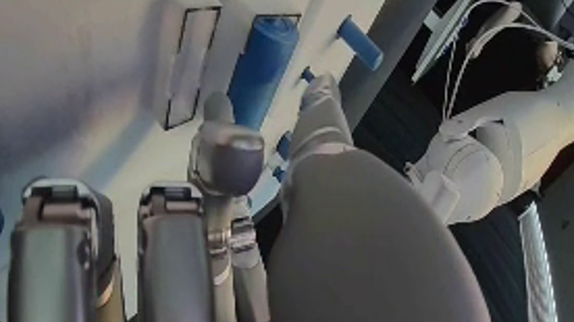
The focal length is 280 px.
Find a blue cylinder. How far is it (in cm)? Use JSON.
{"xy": [263, 69], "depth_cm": 13.9}
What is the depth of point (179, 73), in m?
0.121
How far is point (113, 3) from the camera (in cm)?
8.5
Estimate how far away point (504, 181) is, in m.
0.302
